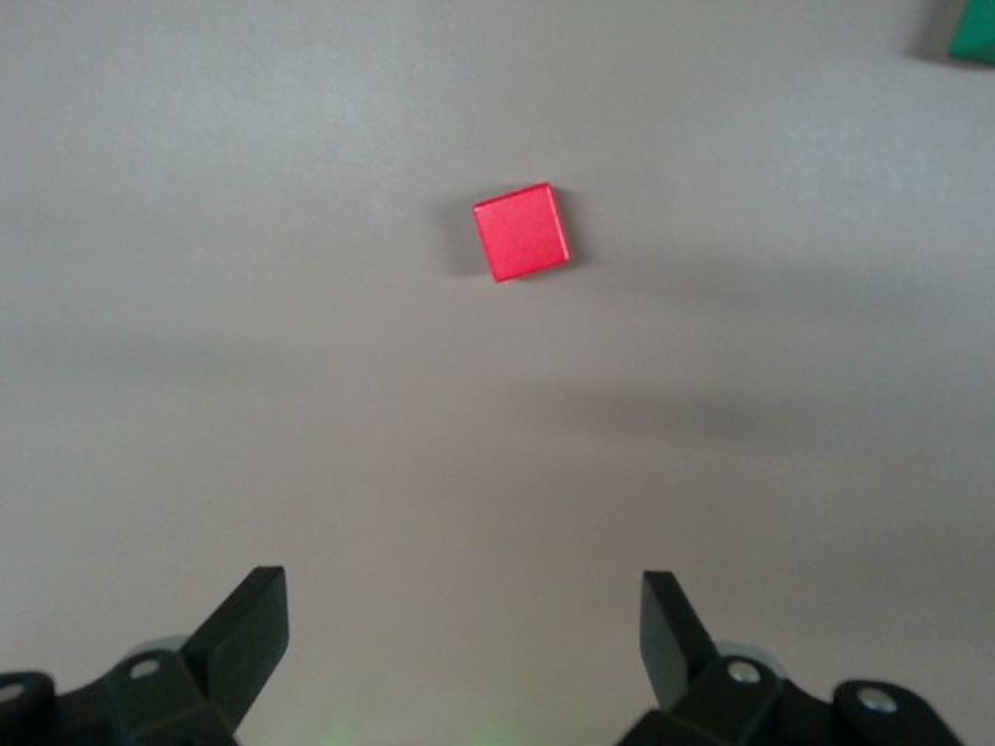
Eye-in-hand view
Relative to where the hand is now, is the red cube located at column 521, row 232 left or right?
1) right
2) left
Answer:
1
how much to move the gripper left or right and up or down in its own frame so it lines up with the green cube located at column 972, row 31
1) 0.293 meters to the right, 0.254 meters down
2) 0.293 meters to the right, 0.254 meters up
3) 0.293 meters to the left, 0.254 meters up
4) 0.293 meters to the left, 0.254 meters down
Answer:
2
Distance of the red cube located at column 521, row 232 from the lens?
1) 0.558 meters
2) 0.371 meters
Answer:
2
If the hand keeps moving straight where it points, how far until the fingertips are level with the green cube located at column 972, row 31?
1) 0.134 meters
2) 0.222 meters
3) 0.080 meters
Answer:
2
